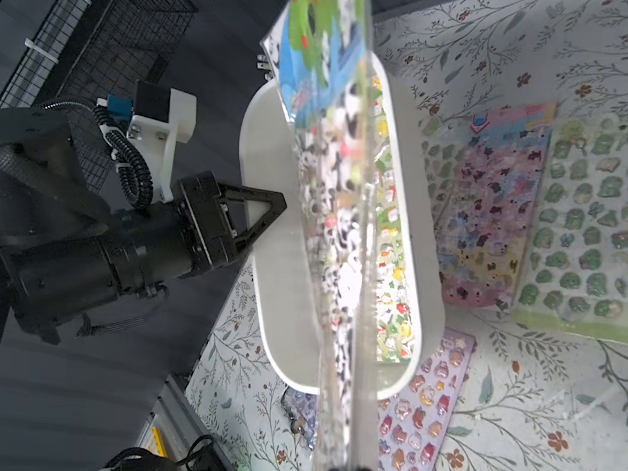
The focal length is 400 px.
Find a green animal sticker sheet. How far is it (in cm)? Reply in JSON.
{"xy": [589, 248], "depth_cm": 35.0}
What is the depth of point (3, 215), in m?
0.21
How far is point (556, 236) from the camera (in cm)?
37.2
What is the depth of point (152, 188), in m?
0.30
